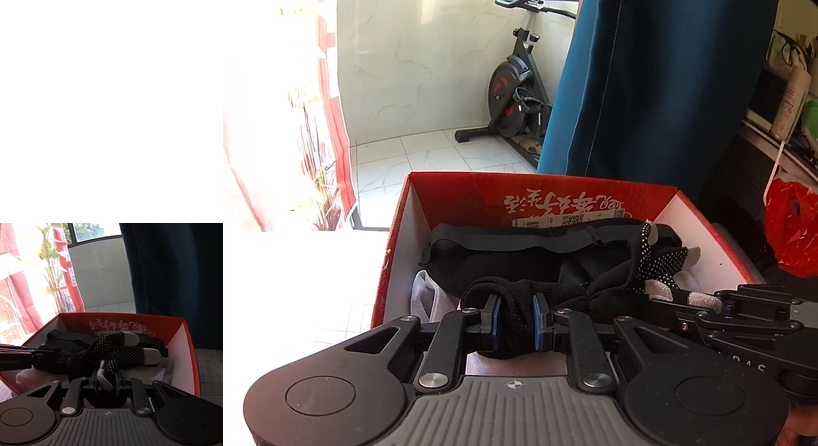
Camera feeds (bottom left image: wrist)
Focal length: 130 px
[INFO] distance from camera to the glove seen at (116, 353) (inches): 6
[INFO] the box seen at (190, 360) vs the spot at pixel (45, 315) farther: spot at pixel (45, 315)
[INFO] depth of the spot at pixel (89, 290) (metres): 1.88
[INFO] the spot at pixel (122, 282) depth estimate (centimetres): 178
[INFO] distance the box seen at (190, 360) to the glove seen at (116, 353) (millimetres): 100
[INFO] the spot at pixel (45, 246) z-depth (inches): 21
